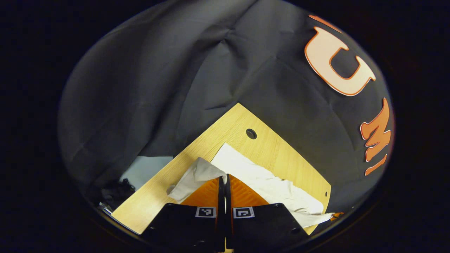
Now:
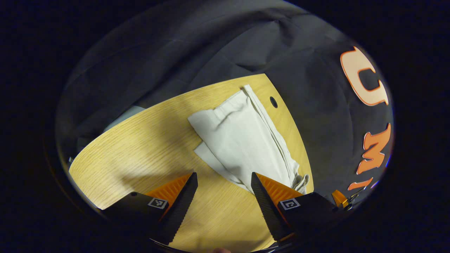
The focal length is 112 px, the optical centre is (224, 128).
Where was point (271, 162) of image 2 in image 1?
hidden
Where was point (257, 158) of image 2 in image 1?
hidden
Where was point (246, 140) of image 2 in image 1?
hidden
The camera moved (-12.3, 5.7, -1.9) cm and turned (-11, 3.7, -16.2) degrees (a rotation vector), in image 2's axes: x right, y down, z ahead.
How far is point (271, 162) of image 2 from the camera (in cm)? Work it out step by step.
In image 1: hidden, so can't triangulate
Depth ≈ 25.8 cm
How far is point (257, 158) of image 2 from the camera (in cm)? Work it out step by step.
In image 1: hidden, so can't triangulate
Depth ≈ 23.1 cm
